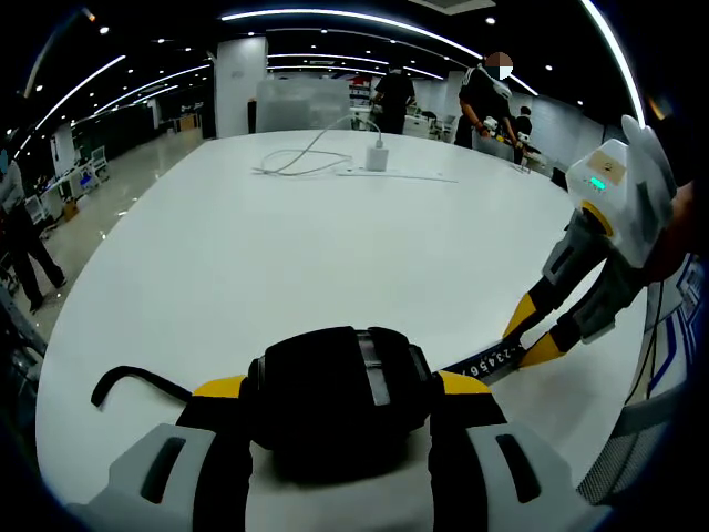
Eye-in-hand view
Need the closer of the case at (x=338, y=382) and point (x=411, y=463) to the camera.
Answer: It's the case at (x=338, y=382).
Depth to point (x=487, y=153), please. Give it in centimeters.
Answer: Point (x=487, y=153) sits about 114.9 centimeters away.
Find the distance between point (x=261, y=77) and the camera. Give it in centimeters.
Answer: Its depth is about 307.0 centimeters.
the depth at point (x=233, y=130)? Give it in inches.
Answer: Approximately 139.0 inches.
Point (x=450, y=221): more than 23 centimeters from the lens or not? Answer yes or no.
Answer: Yes.
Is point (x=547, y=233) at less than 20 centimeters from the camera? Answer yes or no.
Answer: No.
